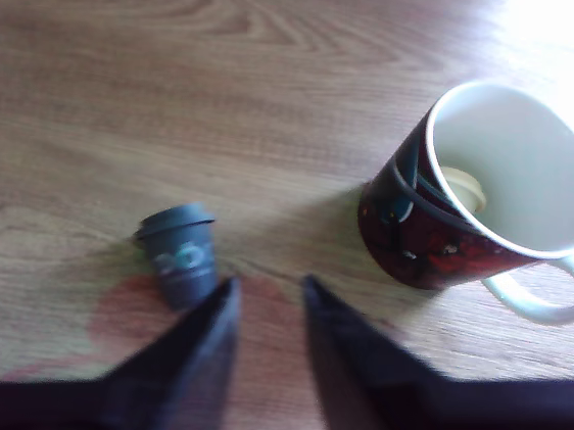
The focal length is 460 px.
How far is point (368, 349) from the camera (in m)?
0.09
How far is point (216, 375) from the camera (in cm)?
10.3
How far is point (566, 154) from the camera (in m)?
0.21
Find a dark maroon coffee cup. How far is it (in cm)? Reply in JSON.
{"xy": [486, 131], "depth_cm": 23.2}
